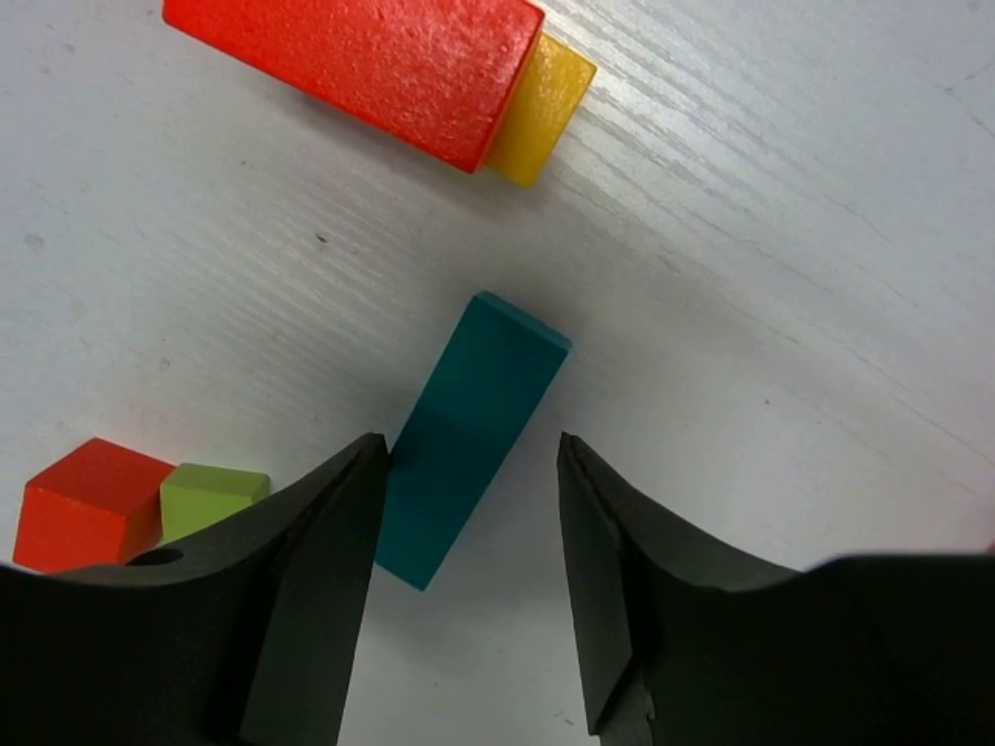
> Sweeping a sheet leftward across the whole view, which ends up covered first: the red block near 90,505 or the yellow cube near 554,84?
the yellow cube
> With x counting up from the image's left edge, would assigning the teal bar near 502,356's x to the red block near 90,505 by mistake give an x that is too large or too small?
too large
